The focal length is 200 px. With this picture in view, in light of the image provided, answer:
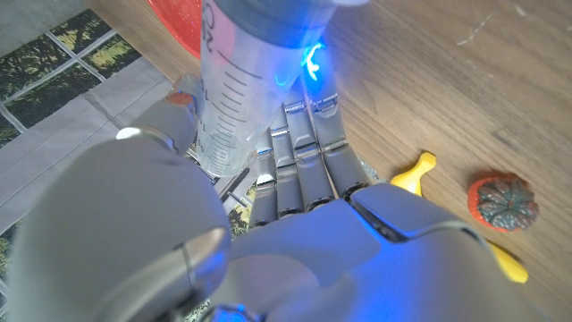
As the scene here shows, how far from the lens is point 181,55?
42.0 cm

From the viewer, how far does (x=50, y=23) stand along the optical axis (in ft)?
1.842

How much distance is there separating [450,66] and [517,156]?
89 millimetres

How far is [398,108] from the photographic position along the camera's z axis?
198 millimetres

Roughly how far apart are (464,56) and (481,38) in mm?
12

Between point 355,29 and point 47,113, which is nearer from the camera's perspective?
point 355,29

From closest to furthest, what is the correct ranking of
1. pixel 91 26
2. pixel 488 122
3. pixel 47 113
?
pixel 488 122
pixel 47 113
pixel 91 26

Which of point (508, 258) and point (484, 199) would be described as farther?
point (508, 258)

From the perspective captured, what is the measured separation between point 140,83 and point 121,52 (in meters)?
0.124

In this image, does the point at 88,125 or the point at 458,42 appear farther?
the point at 88,125

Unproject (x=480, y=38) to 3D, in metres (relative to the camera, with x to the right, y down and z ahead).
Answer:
(0.129, -0.076, 0.130)

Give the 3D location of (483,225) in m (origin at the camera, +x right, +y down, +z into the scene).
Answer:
(0.230, 0.063, 0.228)

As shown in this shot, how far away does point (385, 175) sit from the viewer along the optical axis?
0.897 feet

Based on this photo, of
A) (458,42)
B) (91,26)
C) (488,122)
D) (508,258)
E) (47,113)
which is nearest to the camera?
(458,42)

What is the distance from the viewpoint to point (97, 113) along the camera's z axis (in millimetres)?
507

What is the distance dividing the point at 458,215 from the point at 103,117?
0.733m

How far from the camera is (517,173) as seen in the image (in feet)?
0.557

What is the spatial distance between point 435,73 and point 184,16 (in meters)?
0.290

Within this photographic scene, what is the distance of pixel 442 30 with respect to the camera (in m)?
0.139

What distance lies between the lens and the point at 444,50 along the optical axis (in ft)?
0.477

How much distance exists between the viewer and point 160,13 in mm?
251

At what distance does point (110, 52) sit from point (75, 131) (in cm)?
24.1

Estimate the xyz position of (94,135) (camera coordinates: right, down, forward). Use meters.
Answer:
(-0.457, -0.067, 0.488)
